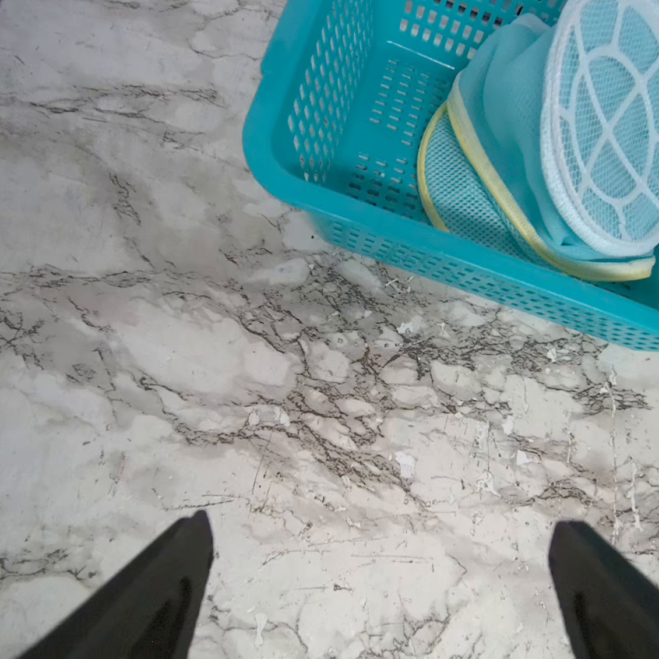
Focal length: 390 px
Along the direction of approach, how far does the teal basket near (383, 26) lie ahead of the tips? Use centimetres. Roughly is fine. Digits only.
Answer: 34
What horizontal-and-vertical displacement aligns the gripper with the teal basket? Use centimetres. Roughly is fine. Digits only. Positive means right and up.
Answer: [+0, +14]
